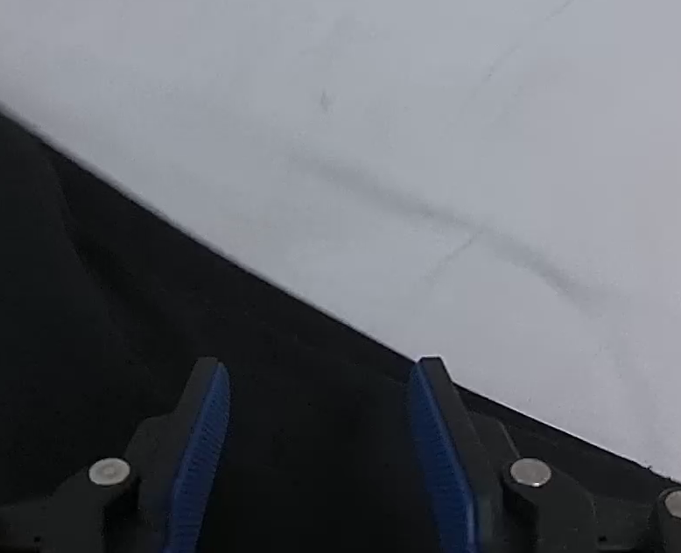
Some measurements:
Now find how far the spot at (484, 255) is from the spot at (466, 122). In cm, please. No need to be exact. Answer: 6 cm
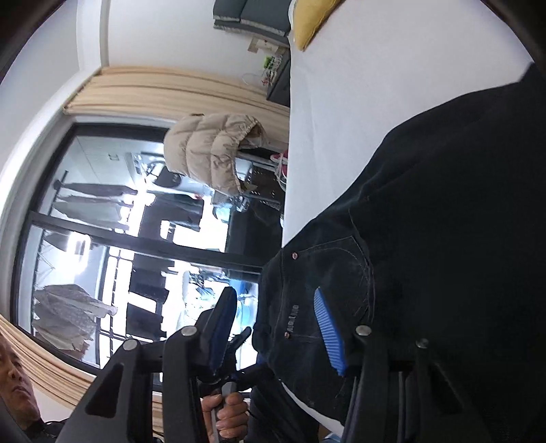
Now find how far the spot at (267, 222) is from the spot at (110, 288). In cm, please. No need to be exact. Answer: 209 cm
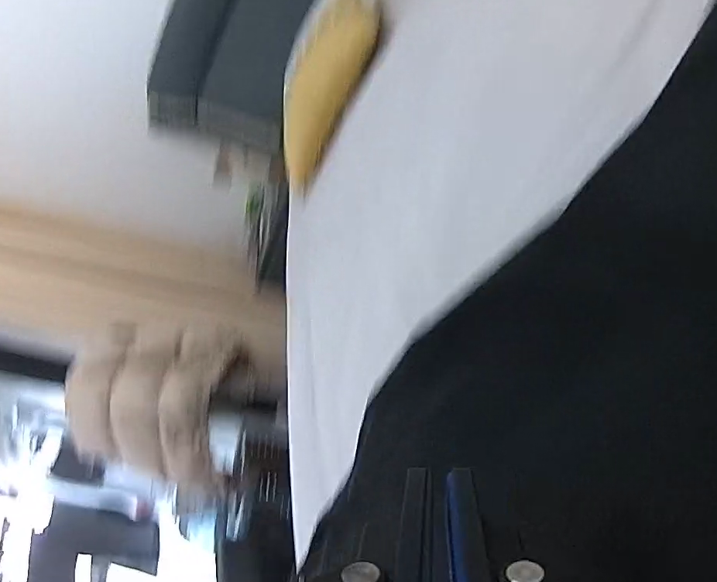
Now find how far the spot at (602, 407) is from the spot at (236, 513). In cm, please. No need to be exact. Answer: 173 cm
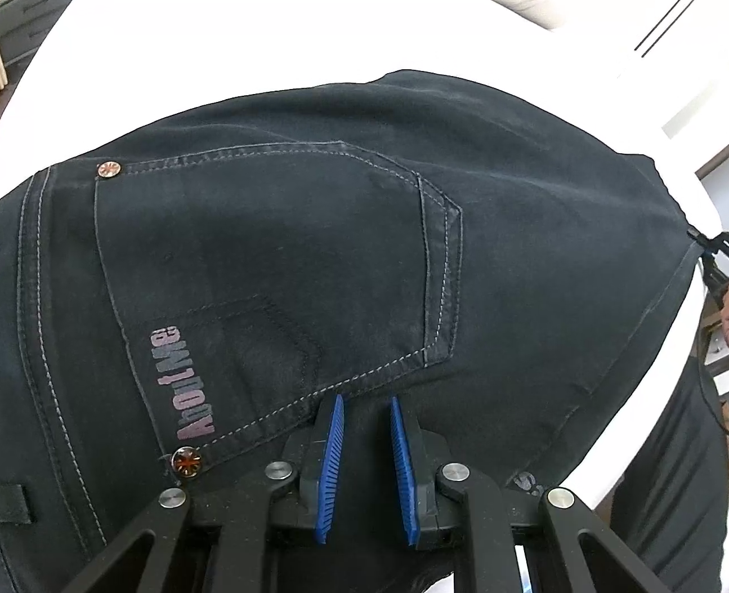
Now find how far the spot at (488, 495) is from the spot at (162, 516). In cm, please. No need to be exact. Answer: 7 cm
